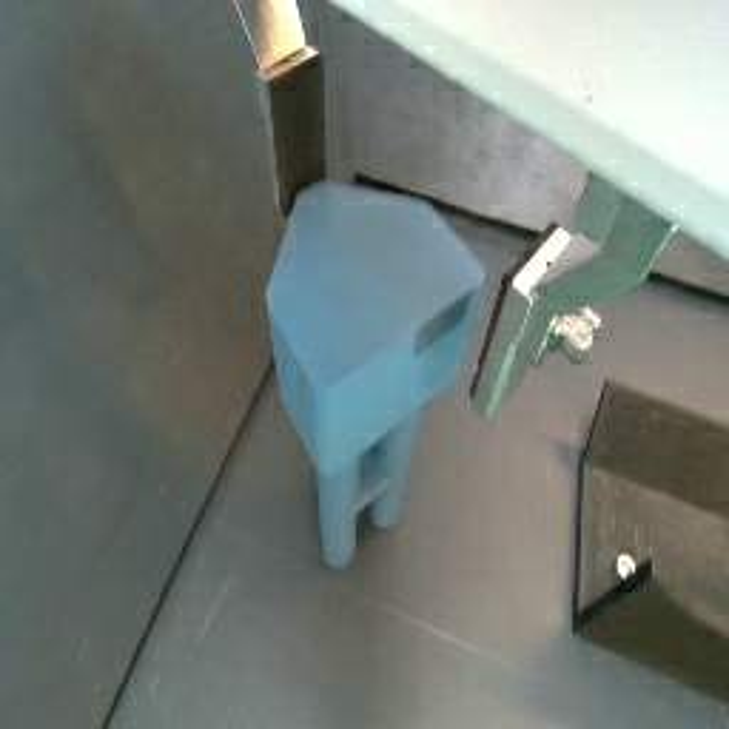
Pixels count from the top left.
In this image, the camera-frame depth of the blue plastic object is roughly 136mm.
